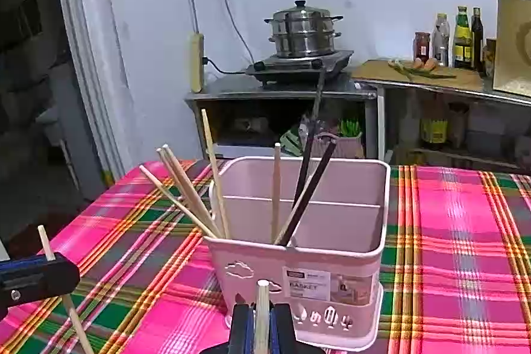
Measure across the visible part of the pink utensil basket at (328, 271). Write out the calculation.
Physical size ≈ 13.7 cm
Edges: (208, 246), (381, 256)
Apparent size = √((381 - 208)² + (256 - 246)²) = 173 px
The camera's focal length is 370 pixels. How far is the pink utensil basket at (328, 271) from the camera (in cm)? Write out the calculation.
Distance = focal length × physical size / apparent size = 370 × 13.7 / 173 = 29.3 cm
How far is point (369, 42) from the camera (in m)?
1.40
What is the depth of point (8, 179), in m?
2.42
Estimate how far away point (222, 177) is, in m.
0.33
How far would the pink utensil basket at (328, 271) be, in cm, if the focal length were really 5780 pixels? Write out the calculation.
Distance = focal length × physical size / apparent size = 5780 × 13.7 / 173 = 457.7 cm
